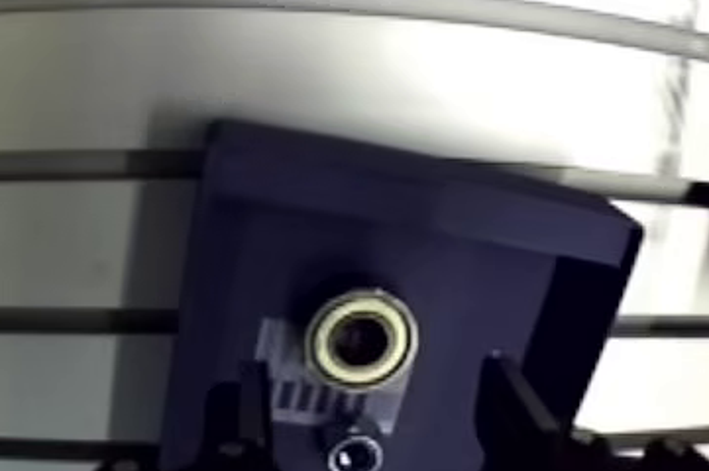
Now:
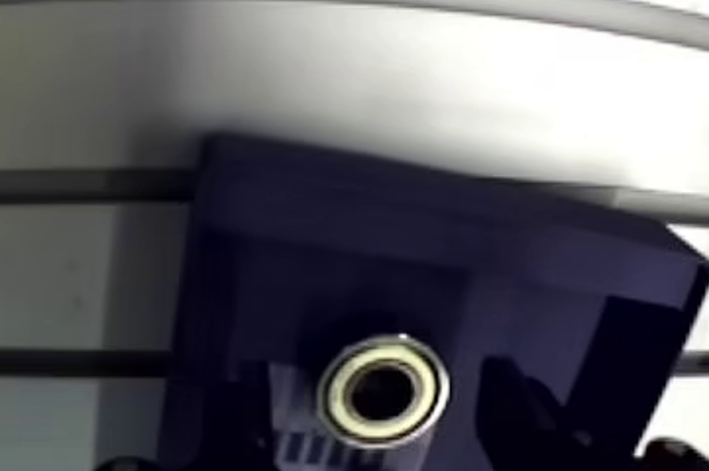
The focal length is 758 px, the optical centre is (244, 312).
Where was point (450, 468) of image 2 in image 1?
[425, 417]
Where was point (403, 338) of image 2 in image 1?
[378, 292]
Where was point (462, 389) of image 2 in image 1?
[430, 339]
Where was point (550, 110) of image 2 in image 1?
[502, 101]
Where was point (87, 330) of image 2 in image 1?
[107, 291]
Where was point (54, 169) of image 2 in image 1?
[81, 152]
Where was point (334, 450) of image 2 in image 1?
[321, 398]
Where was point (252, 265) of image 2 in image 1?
[250, 232]
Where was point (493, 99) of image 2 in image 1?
[453, 91]
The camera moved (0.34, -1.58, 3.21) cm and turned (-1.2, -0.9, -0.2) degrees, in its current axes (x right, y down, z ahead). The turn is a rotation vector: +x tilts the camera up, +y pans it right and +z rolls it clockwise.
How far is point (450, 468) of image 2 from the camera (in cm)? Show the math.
Match in image 1: (425, 417)
Lens distortion: too large to triangulate
Depth by eye ≈ 21.2 cm
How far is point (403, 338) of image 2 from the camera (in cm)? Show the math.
Match in image 1: (378, 292)
Lens distortion: small
Corrected for the turn = (378, 292) rotated by (1.2, 0.9, 0.2) degrees = (391, 277)
Parallax in y = 277 - 338 = -61 px
Pixels from centre = 277 - 312 = -35 px
Depth = (focal length × move down - pixels from centre × move ahead) / parallax = (758 × (-1.58) - (-35) × 3.21) / (-61) = (-1197.64 - (-112.35)) / (-61) = -1085.29 / (-61) = 17.8 cm
